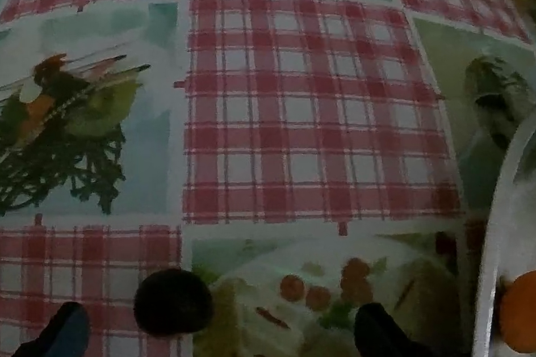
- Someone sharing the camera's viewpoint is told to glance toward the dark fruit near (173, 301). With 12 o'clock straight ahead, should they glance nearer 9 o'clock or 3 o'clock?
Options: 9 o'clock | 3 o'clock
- 9 o'clock
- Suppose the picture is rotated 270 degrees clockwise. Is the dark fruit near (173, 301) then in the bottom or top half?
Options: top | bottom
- bottom
